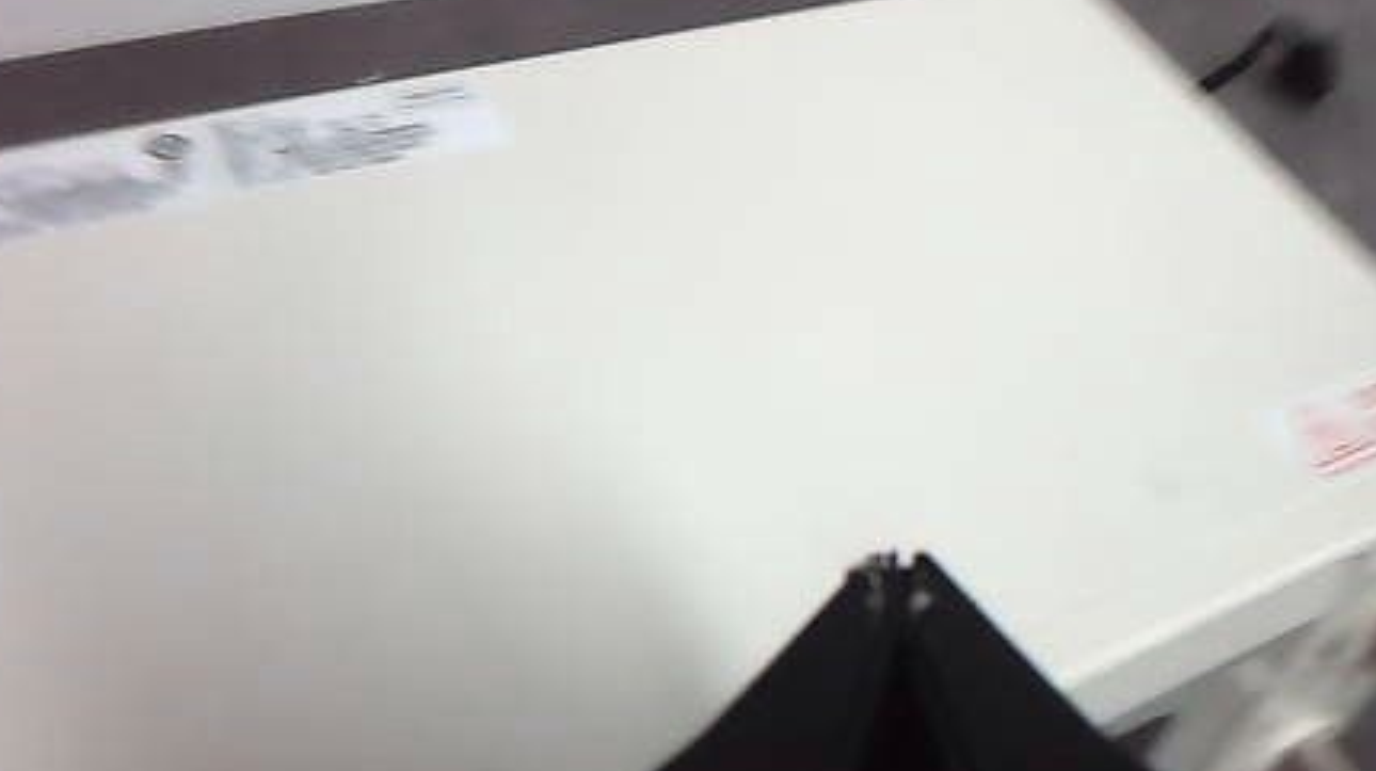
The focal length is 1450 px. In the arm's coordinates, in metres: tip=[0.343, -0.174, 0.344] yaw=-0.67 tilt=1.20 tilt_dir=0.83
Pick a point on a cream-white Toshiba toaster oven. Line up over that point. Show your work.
Cream-white Toshiba toaster oven: pixel (654, 343)
Going straight down, the gripper lands: below the image
Gap right in the image: about -0.033 m
Gap up in the image: about 0.155 m
Image right, in the arm's axes = (cos(yaw), sin(yaw)) = (cos(-0.67), sin(-0.67)) = (0.784, -0.621)
Image up, in the arm's axes = (-sin(yaw), cos(yaw)) = (0.621, 0.784)
Move = gap right * image right + gap up * image up = -0.033 * (0.784, -0.621) + 0.155 * (0.621, 0.784) = (0.070, 0.142) m
Target = tip + move = (0.343, -0.174) + (0.070, 0.142) = (0.413, -0.032) m
Distance to move = sqrt(0.070^2 + 0.142^2) = 0.158 m
Lined up to begin with (within 0.02 m)? 0.158 >= 0.02, so no
